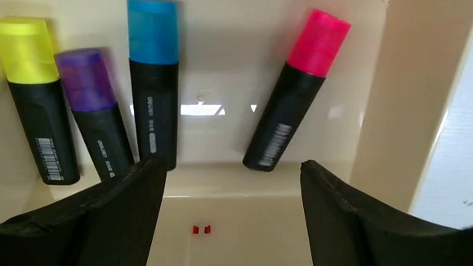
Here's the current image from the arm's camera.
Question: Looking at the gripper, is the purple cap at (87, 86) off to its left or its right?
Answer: left

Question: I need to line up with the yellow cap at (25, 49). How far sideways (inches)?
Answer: left 4

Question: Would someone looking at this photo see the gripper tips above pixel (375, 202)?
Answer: yes

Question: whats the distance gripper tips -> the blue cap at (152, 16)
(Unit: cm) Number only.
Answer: 8

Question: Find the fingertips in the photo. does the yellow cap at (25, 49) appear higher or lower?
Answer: higher

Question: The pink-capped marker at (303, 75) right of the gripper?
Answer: yes

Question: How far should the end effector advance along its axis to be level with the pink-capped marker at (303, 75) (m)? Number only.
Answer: 0.06

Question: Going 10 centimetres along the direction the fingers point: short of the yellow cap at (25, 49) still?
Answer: no

